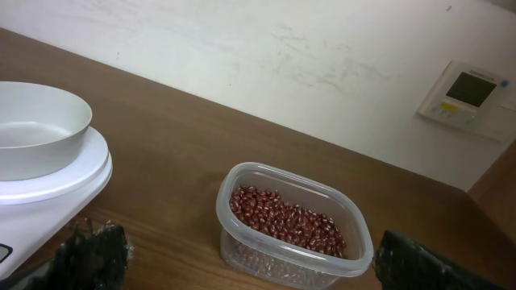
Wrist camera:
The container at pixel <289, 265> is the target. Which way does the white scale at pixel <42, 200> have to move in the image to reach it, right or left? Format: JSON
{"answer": "right"}

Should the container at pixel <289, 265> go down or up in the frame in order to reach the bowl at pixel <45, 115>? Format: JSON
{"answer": "up"}

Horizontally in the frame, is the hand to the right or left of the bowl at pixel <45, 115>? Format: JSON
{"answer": "right"}

